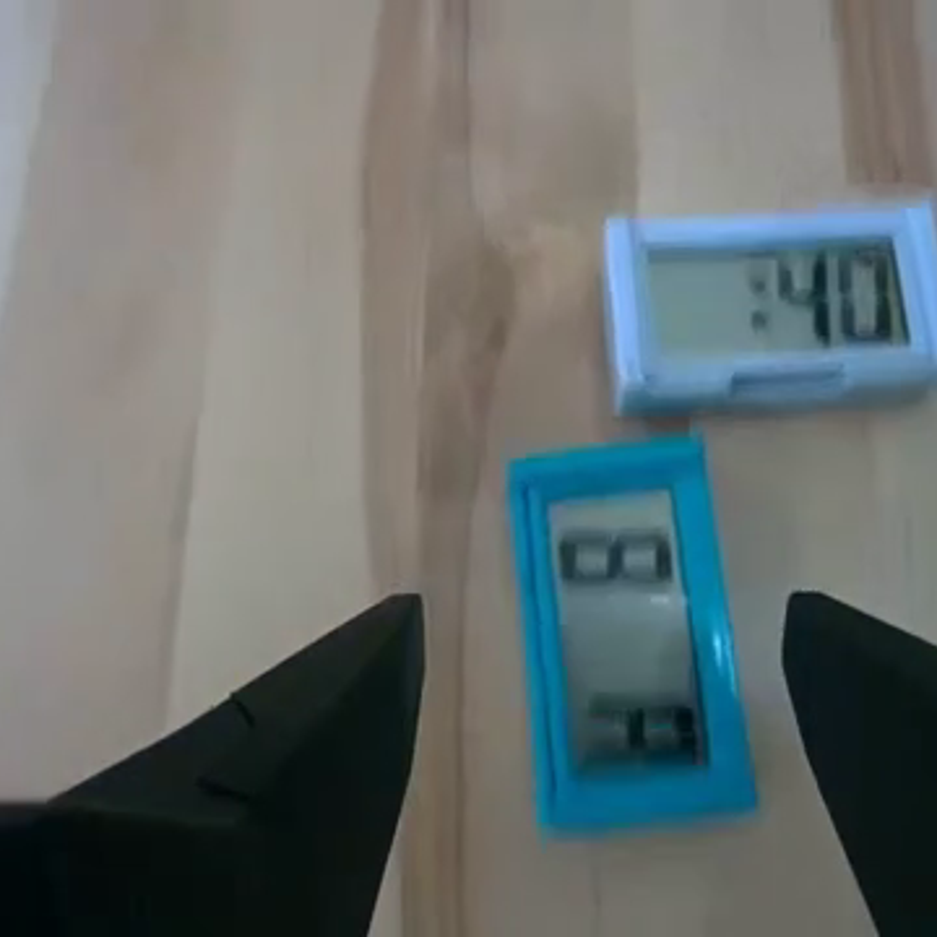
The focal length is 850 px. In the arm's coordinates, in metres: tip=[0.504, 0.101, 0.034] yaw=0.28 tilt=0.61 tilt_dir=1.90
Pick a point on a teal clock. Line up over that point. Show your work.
Teal clock: at (631, 633)
Where the gripper would land: (601, 640)
Gap right in the picture ~ 0.004 m
Gap up in the picture ~ 0.001 m
Picture right, in the arm's axes = (cos(yaw), sin(yaw)) = (cos(0.28), sin(0.28)) = (0.961, 0.276)
Picture up, in the arm's axes = (-sin(yaw), cos(yaw)) = (-0.276, 0.961)
Move = gap right * picture right + gap up * picture up = 0.004 * (0.961, 0.276) + 0.001 * (-0.276, 0.961) = (0.004, 0.002) m
Target = tip + move = (0.504, 0.101) + (0.004, 0.002) = (0.508, 0.103) m
Distance to move = sqrt(0.004**2 + 0.002**2) = 0.004 m
Lined up before the move (within 0.02 m)? 0.004 < 0.02, so yes
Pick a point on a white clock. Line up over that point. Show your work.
White clock: at (779, 305)
Where the gripper would land: (601, 640)
Gap right in the picture ~ 0.034 m
Gap up in the picture ~ 0.060 m
Picture right, in the arm's axes = (cos(yaw), sin(yaw)) = (cos(0.28), sin(0.28)) = (0.961, 0.276)
Picture up, in the arm's axes = (-sin(yaw), cos(yaw)) = (-0.276, 0.961)
Move = gap right * picture right + gap up * picture up = 0.034 * (0.961, 0.276) + 0.060 * (-0.276, 0.961) = (0.016, 0.067) m
Target = tip + move = (0.504, 0.101) + (0.016, 0.067) = (0.520, 0.168) m
Distance to move = sqrt(0.016**2 + 0.067**2) = 0.069 m
Lined up before the move (within 0.02 m)? 0.069 >= 0.02, so no
